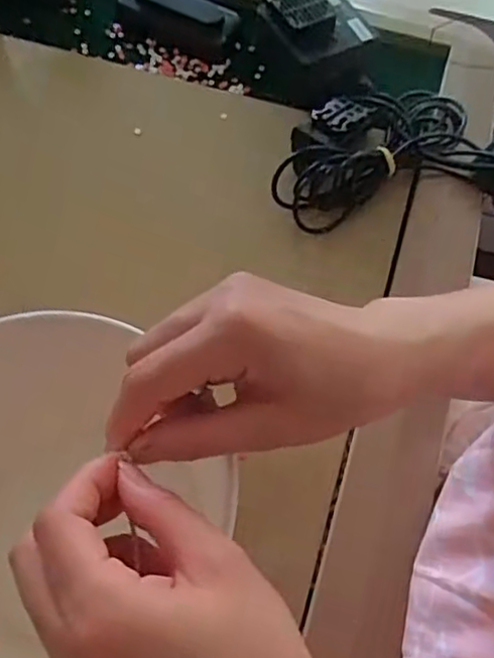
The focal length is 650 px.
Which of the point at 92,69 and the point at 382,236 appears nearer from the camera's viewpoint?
the point at 382,236

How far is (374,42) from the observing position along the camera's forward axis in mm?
520

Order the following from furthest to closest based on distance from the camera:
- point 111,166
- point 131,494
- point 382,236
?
point 111,166, point 382,236, point 131,494

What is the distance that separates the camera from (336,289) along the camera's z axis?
497 millimetres

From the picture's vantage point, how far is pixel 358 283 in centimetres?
49.2

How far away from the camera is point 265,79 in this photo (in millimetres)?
560

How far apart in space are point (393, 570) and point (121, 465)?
22.1 centimetres

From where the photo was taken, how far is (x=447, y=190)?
515 millimetres

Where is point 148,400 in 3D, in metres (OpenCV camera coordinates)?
(-0.037, 0.027, 0.244)

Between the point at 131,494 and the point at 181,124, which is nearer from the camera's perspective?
the point at 131,494

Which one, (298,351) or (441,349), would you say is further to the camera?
(441,349)

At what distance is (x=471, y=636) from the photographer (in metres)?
0.305

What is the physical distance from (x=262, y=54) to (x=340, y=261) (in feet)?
0.643

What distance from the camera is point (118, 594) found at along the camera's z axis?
0.617 ft

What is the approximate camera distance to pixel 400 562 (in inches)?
15.17

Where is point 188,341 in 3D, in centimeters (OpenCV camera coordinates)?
(-2.2, 0.5, 23.7)

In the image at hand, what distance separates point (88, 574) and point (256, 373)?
9.0cm

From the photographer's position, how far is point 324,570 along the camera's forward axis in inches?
15.01

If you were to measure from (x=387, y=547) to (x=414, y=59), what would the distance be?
0.396 m

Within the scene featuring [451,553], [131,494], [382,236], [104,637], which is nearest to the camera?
[104,637]

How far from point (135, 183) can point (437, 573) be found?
380 mm

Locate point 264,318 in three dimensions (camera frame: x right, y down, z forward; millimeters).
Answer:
(7, -4, 241)

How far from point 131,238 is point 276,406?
1.214 feet
